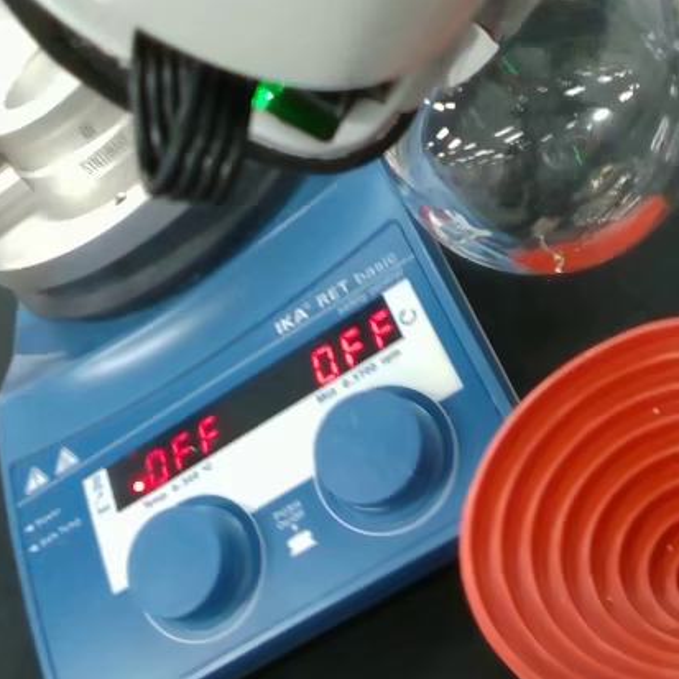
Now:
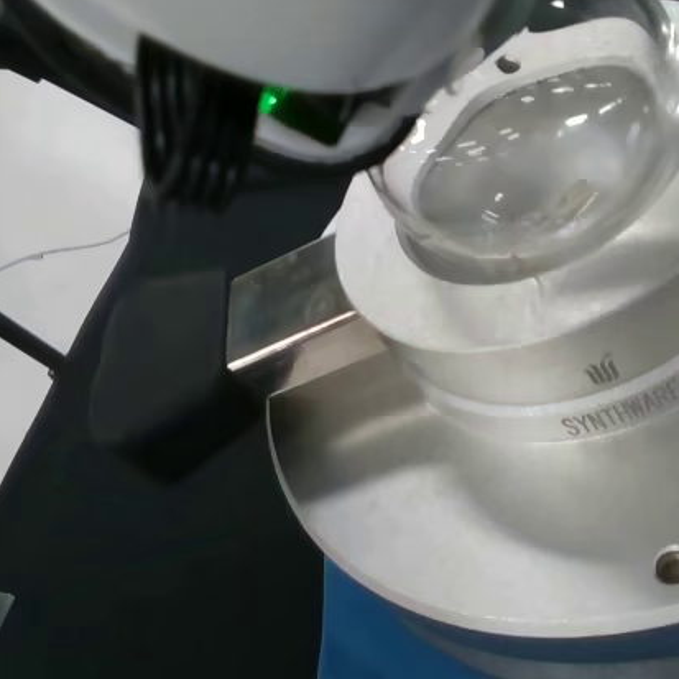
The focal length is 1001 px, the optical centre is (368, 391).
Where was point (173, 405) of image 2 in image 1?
out of view
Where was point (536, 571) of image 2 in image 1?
[72, 227]
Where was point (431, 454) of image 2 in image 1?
[35, 210]
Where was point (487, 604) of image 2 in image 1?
[51, 248]
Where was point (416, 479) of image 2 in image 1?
[27, 221]
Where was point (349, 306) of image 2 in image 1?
out of view
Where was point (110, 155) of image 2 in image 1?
out of view
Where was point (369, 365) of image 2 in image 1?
[8, 188]
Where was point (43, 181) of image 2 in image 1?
out of view
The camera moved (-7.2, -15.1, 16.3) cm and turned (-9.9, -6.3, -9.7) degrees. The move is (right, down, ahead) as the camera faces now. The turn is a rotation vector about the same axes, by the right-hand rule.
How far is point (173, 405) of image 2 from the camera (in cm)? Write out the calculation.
In image 1: out of view, so can't triangulate
Depth: about 19.0 cm
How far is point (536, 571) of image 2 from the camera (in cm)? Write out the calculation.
In image 1: (72, 227)
Lens distortion: small
Corrected for the turn = (72, 227) rotated by (9.9, 6.3, 9.7) degrees = (224, 9)
Parallax in y = 9 - 571 = -562 px
Pixels from centre = 9 - 391 = -382 px
Depth = (focal length * move down - pixels from centre * move ahead) / parallax = (1001 * (-15.1) - (-382) * 16.3) / (-562) = (-15115.1 - (-6226.6)) / (-562) = -8888.5 / (-562) = 15.8 cm
